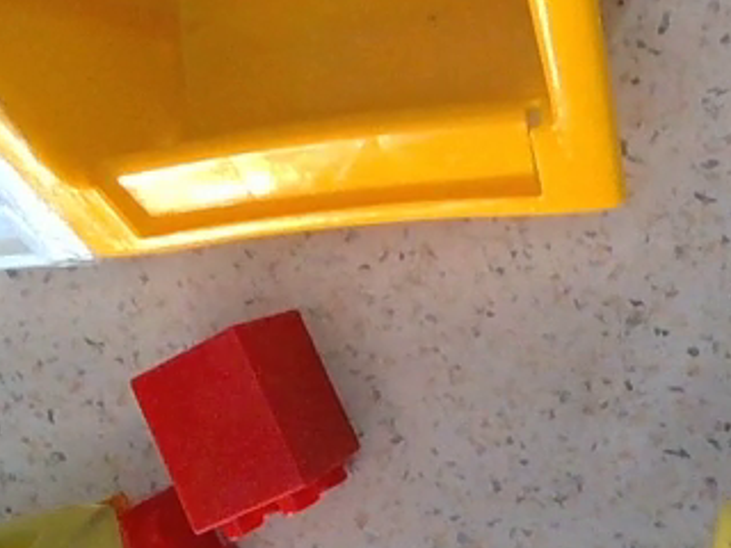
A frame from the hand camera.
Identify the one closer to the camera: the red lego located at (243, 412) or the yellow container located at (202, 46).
red lego
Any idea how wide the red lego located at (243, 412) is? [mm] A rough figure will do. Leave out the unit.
42
